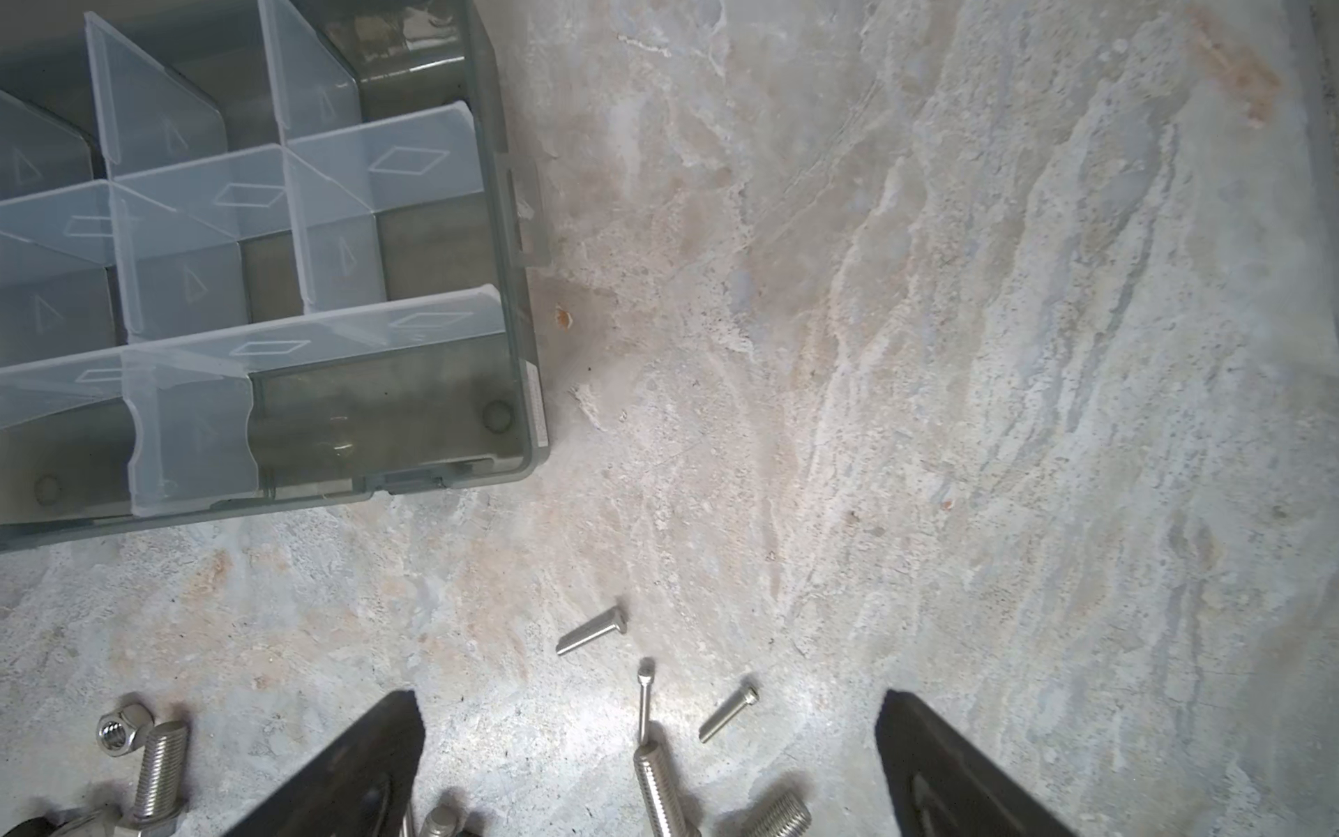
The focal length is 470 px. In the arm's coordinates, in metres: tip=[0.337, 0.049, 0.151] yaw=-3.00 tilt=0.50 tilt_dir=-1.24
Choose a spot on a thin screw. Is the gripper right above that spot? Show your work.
Thin screw: at (746, 695)
Where the gripper would land: (670, 565)
Offset right in the image ≈ 0.036 m
Offset up in the image ≈ -0.056 m
Image right, in the arm's axes = (cos(yaw), sin(yaw)) = (cos(-3.00), sin(-3.00)) = (-0.990, -0.141)
Image up, in the arm's axes = (-sin(yaw), cos(yaw)) = (0.141, -0.990)
Move = offset right × image right + offset up × image up = 0.036 × (-0.990, -0.141) + (-0.056) × (0.141, -0.990) = (-0.044, 0.050) m
Target = tip + move = (0.337, 0.049) + (-0.044, 0.050) = (0.293, 0.099) m
Distance to move = √((-0.044)² + 0.050²) = 0.067 m
Lined up (within 0.02 m)? 0.067 ≥ 0.02, so no
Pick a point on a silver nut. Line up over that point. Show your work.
Silver nut: at (123, 727)
Where the gripper would land: (670, 565)
Offset right in the image ≈ -0.294 m
Offset up in the image ≈ -0.082 m
Image right, in the arm's axes = (cos(yaw), sin(yaw)) = (cos(-3.00), sin(-3.00)) = (-0.990, -0.141)
Image up, in the arm's axes = (-sin(yaw), cos(yaw)) = (0.141, -0.990)
Move = offset right × image right + offset up × image up = -0.294 × (-0.990, -0.141) + (-0.082) × (0.141, -0.990) = (0.279, 0.123) m
Target = tip + move = (0.337, 0.049) + (0.279, 0.123) = (0.616, 0.172) m
Distance to move = √(0.279² + 0.123²) = 0.305 m
Lined up already (within 0.02 m)? 0.305 ≥ 0.02, so no
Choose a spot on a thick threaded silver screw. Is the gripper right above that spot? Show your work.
Thick threaded silver screw: at (164, 748)
Where the gripper would land: (670, 565)
Offset right in the image ≈ -0.262 m
Offset up in the image ≈ -0.088 m
Image right, in the arm's axes = (cos(yaw), sin(yaw)) = (cos(-3.00), sin(-3.00)) = (-0.990, -0.141)
Image up, in the arm's axes = (-sin(yaw), cos(yaw)) = (0.141, -0.990)
Move = offset right × image right + offset up × image up = -0.262 × (-0.990, -0.141) + (-0.088) × (0.141, -0.990) = (0.247, 0.124) m
Target = tip + move = (0.337, 0.049) + (0.247, 0.124) = (0.584, 0.173) m
Distance to move = √(0.247² + 0.124²) = 0.276 m
Lined up (within 0.02 m)? 0.276 ≥ 0.02, so no
